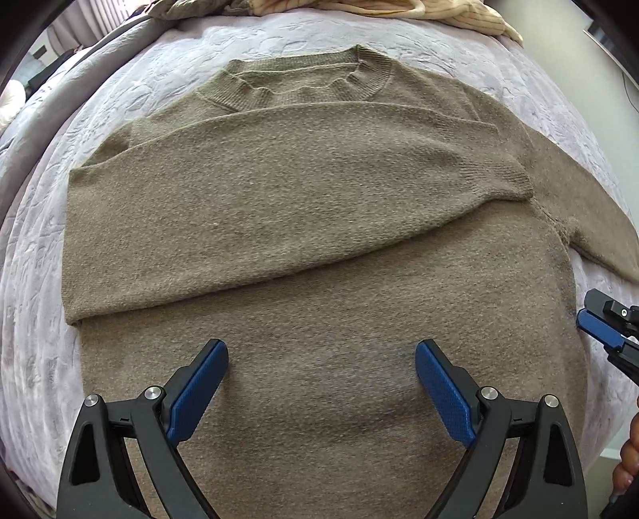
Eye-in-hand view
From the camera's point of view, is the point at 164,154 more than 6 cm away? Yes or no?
yes
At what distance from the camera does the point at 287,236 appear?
Measured from the camera, the point at 287,236 is 13.8 cm away.
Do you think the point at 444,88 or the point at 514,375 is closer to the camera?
Of the point at 444,88 and the point at 514,375, the camera is closer to the point at 514,375.
